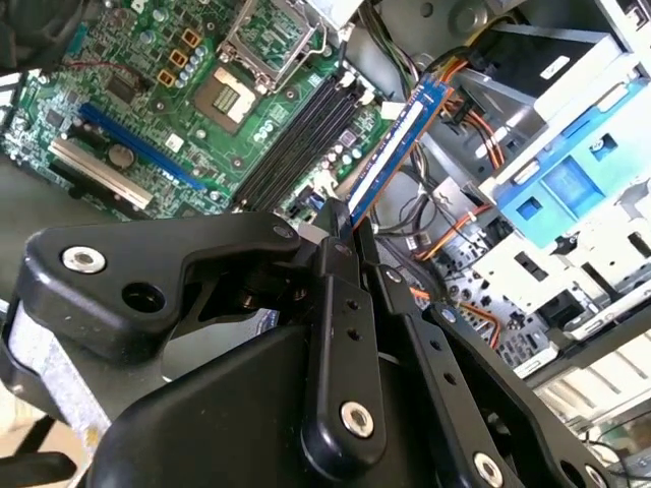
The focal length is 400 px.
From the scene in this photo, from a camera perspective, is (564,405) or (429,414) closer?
(429,414)

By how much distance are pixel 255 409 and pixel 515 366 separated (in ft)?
0.89

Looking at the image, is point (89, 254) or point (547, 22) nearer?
point (89, 254)

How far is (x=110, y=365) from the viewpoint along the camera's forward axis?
0.07 meters

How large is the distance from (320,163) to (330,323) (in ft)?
0.90

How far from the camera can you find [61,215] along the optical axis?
342 millimetres

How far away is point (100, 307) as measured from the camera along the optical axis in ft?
0.22

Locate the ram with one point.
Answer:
(394, 147)

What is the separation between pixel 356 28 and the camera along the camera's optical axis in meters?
0.30

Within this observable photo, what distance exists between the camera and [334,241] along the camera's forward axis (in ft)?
0.41

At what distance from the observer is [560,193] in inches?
8.36

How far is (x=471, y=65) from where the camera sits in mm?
273

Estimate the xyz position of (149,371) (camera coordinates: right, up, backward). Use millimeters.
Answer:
(-32, -23, -72)

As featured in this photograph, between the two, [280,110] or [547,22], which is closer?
[547,22]

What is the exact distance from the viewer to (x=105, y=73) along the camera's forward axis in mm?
312

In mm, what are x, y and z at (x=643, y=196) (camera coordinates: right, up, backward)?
(172, 25, -215)

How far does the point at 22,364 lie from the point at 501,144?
36.3 centimetres

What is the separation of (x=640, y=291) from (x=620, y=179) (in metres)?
0.09
